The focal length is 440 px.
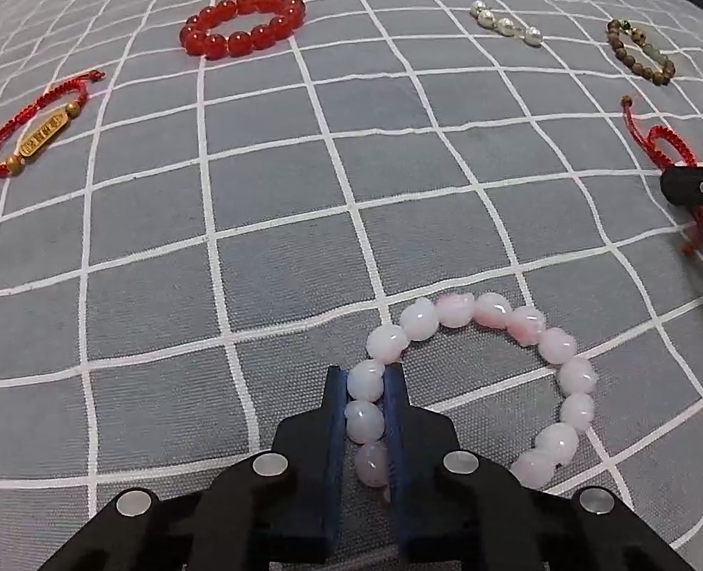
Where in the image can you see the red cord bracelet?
[662,147]

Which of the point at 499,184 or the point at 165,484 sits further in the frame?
the point at 499,184

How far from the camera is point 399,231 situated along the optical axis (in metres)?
0.15

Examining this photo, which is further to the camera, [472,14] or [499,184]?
[472,14]

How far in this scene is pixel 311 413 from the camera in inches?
3.97

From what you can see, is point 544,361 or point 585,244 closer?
point 544,361

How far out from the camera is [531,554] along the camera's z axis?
5.4 cm

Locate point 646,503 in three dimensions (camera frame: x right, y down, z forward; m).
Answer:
(0.089, 0.067, 0.099)

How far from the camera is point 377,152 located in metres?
0.17

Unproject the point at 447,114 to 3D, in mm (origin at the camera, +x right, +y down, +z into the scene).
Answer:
(43, -76, 182)

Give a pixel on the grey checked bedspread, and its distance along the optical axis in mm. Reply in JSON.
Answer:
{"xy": [295, 209], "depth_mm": 153}

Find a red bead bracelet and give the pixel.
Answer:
[245,23]

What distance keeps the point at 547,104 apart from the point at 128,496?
0.23m

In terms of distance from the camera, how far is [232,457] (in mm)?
111

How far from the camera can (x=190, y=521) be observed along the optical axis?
0.07 m

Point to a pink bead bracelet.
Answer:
(561, 351)

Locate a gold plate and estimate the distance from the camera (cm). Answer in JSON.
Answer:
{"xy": [34, 136], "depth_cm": 15.9}

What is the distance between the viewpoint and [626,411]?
0.12m

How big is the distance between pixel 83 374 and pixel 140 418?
0.03 m

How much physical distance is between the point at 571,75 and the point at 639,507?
22.1 centimetres

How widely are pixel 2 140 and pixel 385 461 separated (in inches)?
9.46

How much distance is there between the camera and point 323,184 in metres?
0.16
